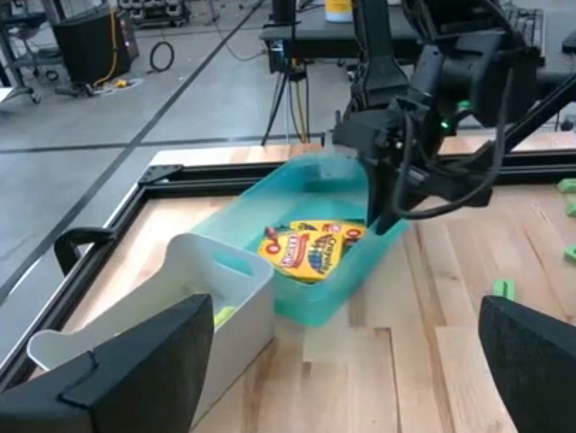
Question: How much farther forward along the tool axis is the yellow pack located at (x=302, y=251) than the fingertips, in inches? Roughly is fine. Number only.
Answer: 16

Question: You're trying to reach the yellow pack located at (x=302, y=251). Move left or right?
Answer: left

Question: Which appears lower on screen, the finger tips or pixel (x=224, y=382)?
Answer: pixel (x=224, y=382)

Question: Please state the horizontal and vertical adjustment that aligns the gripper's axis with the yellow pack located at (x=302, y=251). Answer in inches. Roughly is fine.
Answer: left by 1 / down by 6

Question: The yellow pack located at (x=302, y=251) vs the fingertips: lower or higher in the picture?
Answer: higher

